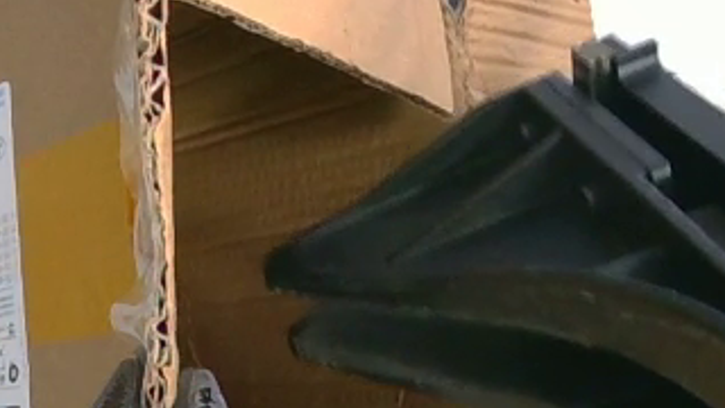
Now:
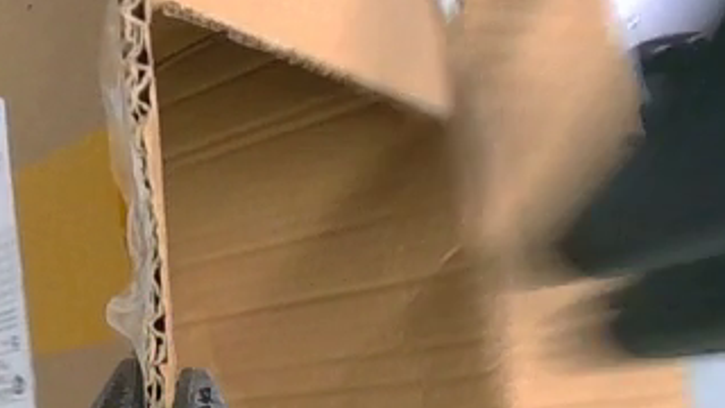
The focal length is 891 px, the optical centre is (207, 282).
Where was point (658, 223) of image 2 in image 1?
moved
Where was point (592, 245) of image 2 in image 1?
moved
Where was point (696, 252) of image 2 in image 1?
moved
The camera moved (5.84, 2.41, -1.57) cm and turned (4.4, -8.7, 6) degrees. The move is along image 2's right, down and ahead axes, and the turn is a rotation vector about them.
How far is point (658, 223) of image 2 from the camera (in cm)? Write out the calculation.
Match in image 1: it moved, so can't triangulate
Depth ≈ 17.7 cm
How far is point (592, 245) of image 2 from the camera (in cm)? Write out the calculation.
Match in image 1: it moved, so can't triangulate
Depth ≈ 18.9 cm
